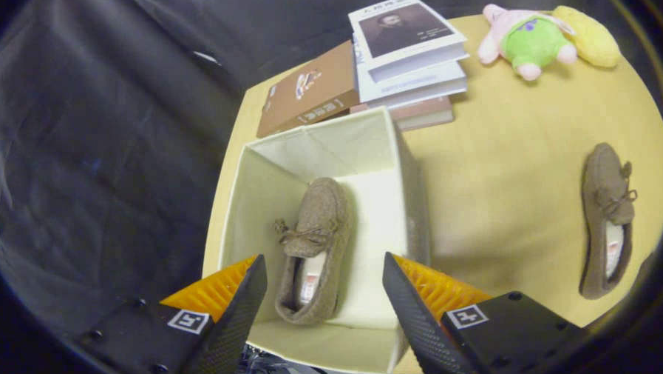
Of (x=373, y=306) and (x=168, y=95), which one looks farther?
(x=168, y=95)

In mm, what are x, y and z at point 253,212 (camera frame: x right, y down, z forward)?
(-97, 38, 291)

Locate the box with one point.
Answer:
(322, 187)

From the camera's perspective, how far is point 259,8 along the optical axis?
1.818 ft

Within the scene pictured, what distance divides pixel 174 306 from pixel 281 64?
92.3 centimetres

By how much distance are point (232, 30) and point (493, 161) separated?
890mm

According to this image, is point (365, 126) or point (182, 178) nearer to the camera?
point (365, 126)

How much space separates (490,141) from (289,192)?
32.0 cm

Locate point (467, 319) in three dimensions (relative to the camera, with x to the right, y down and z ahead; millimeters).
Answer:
(50, 58, 67)

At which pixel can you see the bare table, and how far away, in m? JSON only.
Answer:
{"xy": [514, 165], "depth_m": 0.275}

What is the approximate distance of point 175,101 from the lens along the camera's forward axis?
700mm

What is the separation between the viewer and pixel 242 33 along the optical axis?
64.5cm

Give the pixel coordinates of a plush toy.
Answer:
[540, 39]

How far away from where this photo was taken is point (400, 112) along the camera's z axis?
0.348 meters

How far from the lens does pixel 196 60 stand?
71.2cm

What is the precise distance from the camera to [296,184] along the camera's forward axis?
369mm

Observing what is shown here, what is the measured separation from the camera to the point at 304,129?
251 mm

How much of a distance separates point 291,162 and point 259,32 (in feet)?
2.224

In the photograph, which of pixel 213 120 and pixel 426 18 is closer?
pixel 426 18

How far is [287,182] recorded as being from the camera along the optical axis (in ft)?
1.159
